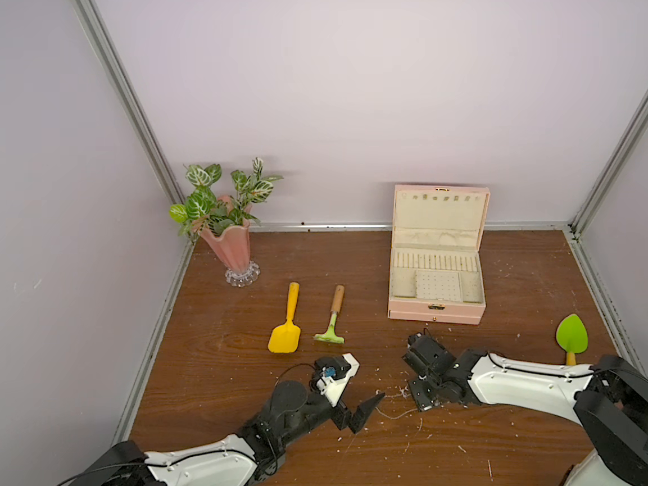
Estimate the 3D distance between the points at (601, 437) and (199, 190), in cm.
85.7
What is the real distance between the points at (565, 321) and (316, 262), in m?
0.669
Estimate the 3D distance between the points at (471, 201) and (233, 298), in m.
0.665
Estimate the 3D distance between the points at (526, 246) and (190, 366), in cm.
96.4
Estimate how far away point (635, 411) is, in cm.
48.6
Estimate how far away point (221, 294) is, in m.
1.097
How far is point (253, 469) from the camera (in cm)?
60.9
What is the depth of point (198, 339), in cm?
100.7
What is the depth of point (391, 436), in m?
0.852
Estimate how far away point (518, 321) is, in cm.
103.1
